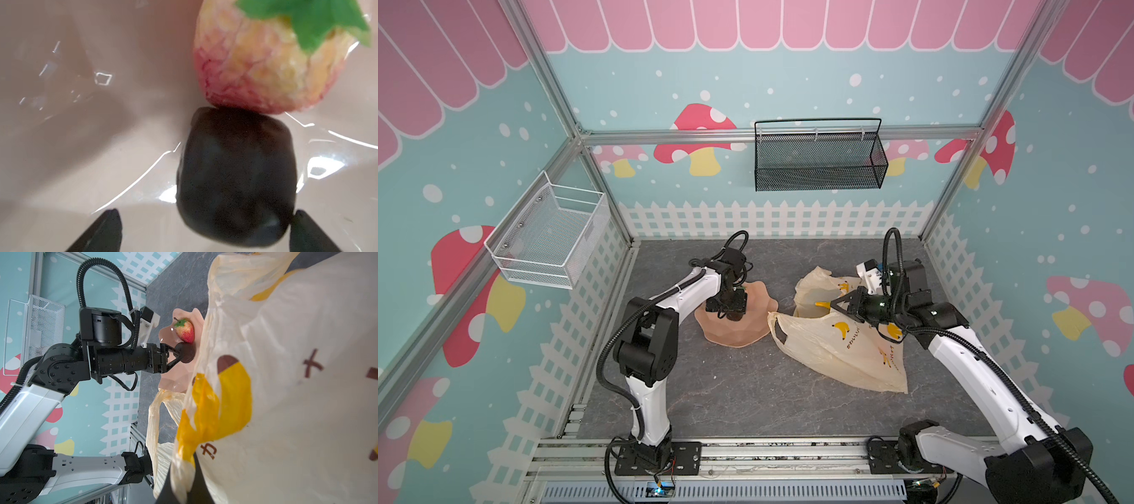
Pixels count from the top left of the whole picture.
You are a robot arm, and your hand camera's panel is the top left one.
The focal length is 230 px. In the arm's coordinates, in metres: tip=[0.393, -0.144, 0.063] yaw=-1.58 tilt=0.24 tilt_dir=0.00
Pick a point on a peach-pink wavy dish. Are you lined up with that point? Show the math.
Peach-pink wavy dish: at (29, 73)
Going straight down, the gripper lands at: (200, 227)
Error right in the image ~ -0.063 m
Error up in the image ~ 0.058 m
Image right, in the arm's axes = (cos(yaw), sin(yaw)) = (cos(-1.58), sin(-1.58)) = (-0.009, -1.000)
Image up, in the arm's axes = (-sin(yaw), cos(yaw)) = (1.000, -0.009)
Move = error right * image right + error up * image up = -0.063 * (-0.009, -1.000) + 0.058 * (1.000, -0.009) = (0.059, 0.062) m
New position = tip + move = (0.393, -0.144) + (0.059, 0.062) = (0.452, -0.082) m
Distance to move = sqrt(0.059**2 + 0.062**2) = 0.086 m
Lined up (within 0.02 m)? 0.086 >= 0.02, so no
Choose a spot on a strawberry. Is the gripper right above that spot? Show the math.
Strawberry: at (271, 43)
Going straight down, the gripper lands at: (200, 227)
Error right in the image ~ 0.018 m
Error up in the image ~ 0.069 m
Image right, in the arm's axes = (cos(yaw), sin(yaw)) = (cos(-1.58), sin(-1.58)) = (-0.009, -1.000)
Image up, in the arm's axes = (-sin(yaw), cos(yaw)) = (1.000, -0.009)
Move = error right * image right + error up * image up = 0.018 * (-0.009, -1.000) + 0.069 * (1.000, -0.009) = (0.069, -0.019) m
New position = tip + move = (0.393, -0.144) + (0.069, -0.019) = (0.462, -0.163) m
Distance to move = sqrt(0.069**2 + (-0.019)**2) = 0.072 m
Lined up (within 0.02 m)? 0.072 >= 0.02, so no
